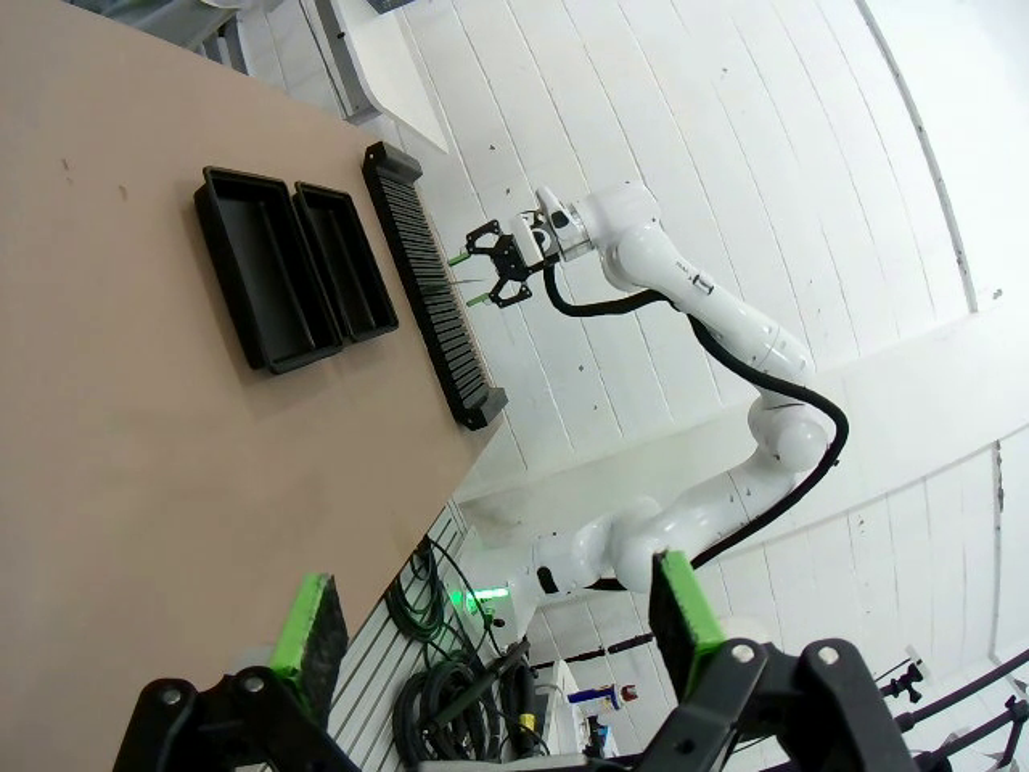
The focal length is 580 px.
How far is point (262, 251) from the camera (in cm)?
51.5
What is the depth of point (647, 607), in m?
2.087
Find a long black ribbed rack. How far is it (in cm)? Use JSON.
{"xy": [391, 169], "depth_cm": 87.9}
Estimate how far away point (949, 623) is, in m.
2.026
